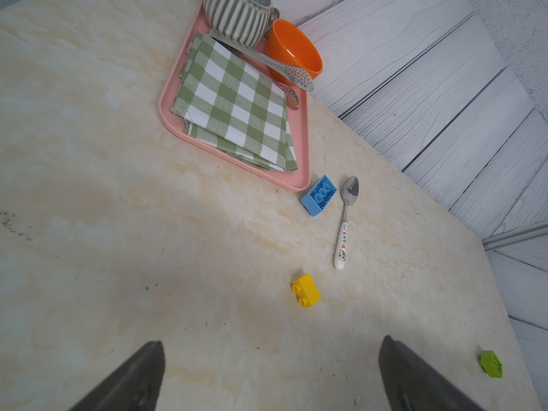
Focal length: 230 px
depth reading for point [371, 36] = 46.8 centimeters
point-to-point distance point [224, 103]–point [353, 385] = 36.4 centimeters
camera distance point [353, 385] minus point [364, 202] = -18.8 centimeters
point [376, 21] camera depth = 45.3 centimeters
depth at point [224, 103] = 30.9 centimeters
